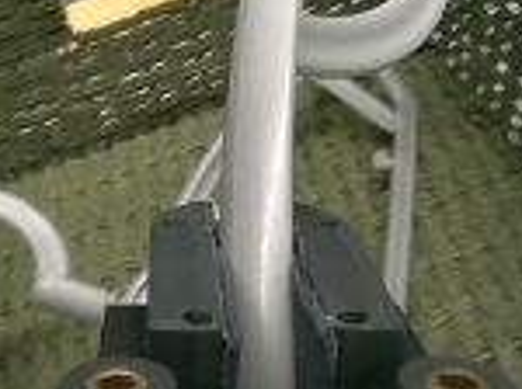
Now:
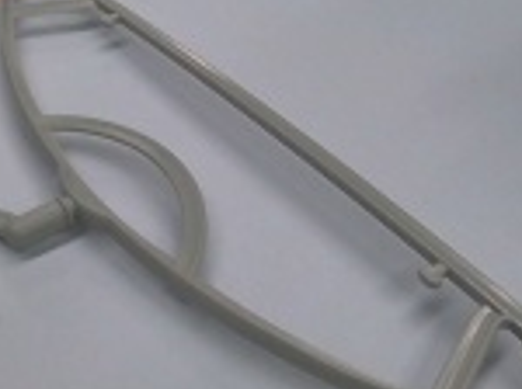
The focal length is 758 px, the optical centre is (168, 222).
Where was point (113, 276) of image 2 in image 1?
out of view
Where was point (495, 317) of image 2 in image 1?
out of view
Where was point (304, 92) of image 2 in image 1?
out of view
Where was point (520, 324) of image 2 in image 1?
out of view
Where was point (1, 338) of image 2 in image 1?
out of view
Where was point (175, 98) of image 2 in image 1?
out of view
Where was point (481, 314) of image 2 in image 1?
out of view
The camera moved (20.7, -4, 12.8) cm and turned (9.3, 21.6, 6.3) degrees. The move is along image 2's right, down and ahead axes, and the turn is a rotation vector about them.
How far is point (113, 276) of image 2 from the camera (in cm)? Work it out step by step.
Match in image 1: out of view, so can't triangulate
Depth by eye ≈ 29.9 cm
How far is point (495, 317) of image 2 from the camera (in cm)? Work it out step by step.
Match in image 1: out of view, so can't triangulate
Depth by eye ≈ 26.9 cm
